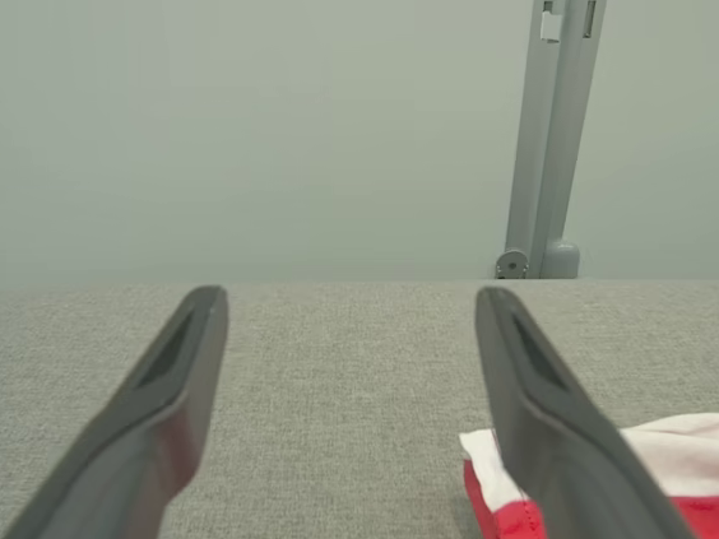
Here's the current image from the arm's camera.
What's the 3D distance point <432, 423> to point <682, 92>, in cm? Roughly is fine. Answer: 54 cm
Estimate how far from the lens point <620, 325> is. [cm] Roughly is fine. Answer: 36 cm
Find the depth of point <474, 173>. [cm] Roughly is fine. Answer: 68 cm
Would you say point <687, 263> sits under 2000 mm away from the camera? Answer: Yes
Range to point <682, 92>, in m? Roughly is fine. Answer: 0.65 m
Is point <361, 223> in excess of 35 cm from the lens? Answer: Yes
